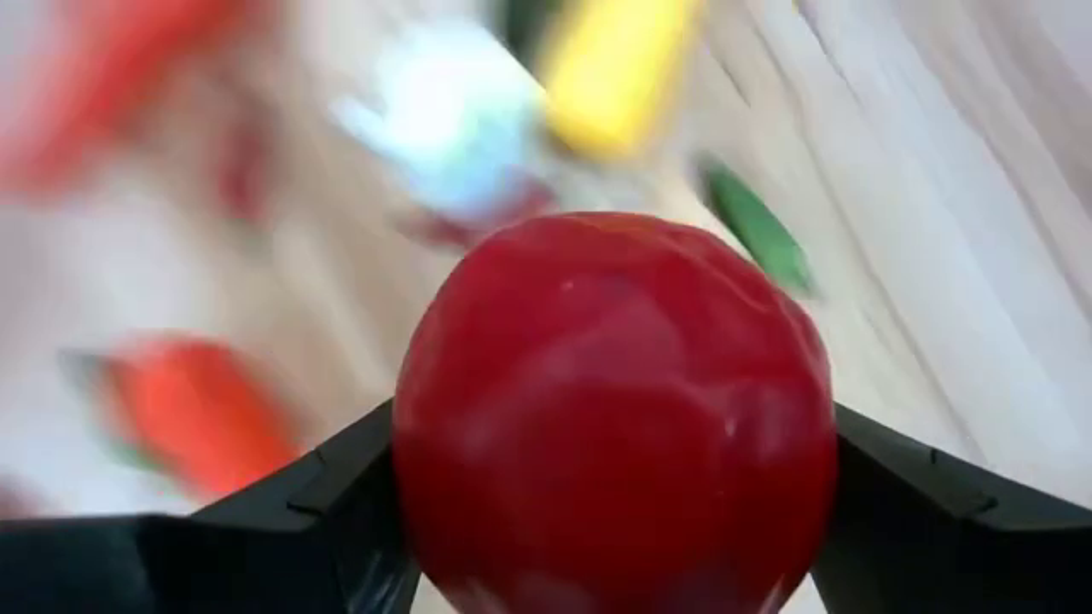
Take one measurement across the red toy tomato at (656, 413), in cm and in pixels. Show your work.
Physical size: about 5.9 cm
Opposite edges: (394, 413), (831, 413)
Size in pixels = 831 - 394 = 437 px
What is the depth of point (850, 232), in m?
0.21
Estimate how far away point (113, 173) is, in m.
0.23
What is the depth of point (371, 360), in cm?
22.3
